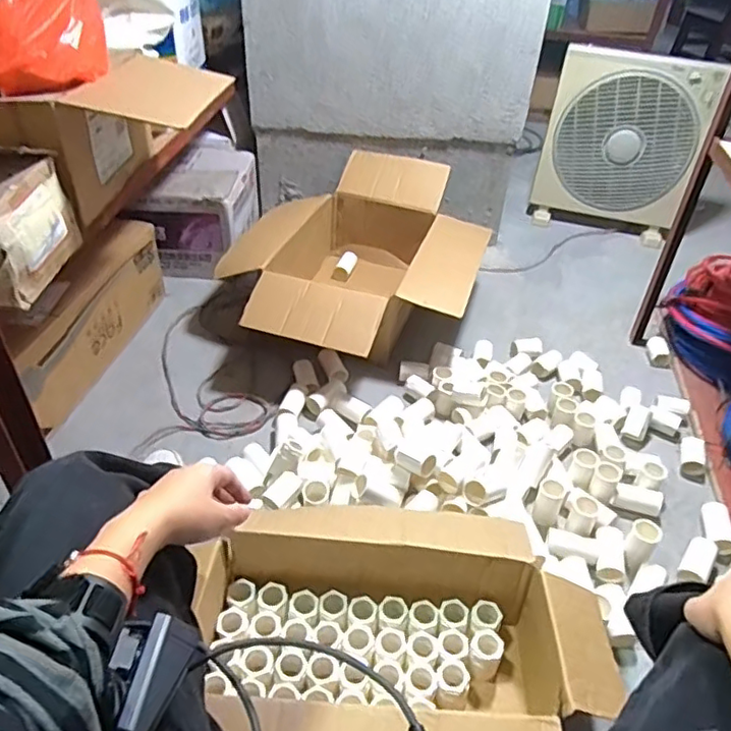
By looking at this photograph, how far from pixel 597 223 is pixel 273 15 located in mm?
943

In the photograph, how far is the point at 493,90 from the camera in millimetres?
1249

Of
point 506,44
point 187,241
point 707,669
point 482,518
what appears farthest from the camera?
point 187,241

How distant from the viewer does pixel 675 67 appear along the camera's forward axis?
132.3 centimetres

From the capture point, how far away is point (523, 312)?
1.299 meters

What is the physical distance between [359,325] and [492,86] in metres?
0.604

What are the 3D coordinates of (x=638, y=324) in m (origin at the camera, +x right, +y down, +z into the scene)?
(0.551, -0.083, 1.237)

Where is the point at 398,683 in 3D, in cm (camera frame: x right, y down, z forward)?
(3.6, 35.0, 67.4)

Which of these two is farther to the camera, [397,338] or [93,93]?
[397,338]

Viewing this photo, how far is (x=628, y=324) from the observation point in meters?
1.278

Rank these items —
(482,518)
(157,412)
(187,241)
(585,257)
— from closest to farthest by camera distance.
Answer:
(482,518) < (157,412) < (187,241) < (585,257)

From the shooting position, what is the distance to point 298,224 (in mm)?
1256

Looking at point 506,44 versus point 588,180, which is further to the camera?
point 588,180

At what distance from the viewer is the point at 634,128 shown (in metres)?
1.399

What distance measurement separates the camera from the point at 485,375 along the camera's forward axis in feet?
3.622

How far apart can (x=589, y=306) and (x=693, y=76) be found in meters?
0.537

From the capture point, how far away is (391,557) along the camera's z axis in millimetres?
749

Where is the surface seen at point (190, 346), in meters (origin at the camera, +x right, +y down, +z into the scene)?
(-0.343, -0.037, 1.205)

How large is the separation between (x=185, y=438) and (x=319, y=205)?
23.58 inches

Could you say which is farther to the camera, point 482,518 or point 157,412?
point 157,412

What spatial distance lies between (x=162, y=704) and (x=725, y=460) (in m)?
0.929

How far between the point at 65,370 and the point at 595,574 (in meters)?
0.863

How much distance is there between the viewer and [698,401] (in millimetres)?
1083
